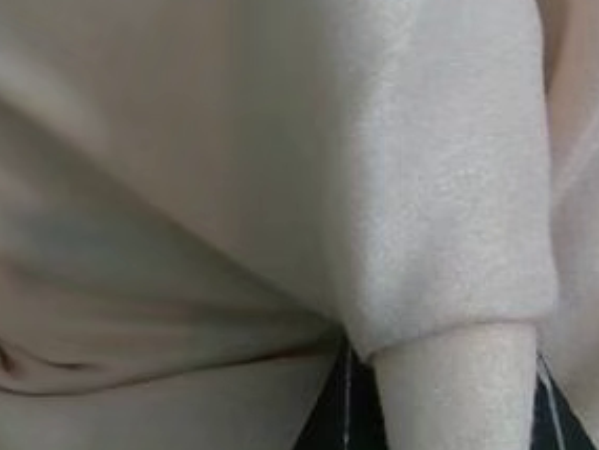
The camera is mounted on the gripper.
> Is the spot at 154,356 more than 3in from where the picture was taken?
Yes.
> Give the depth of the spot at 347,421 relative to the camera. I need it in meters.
It's 0.073m away.
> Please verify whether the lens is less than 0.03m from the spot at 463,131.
No.
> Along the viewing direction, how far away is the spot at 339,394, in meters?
It's 0.075m away.
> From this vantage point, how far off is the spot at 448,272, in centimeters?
6.9cm.
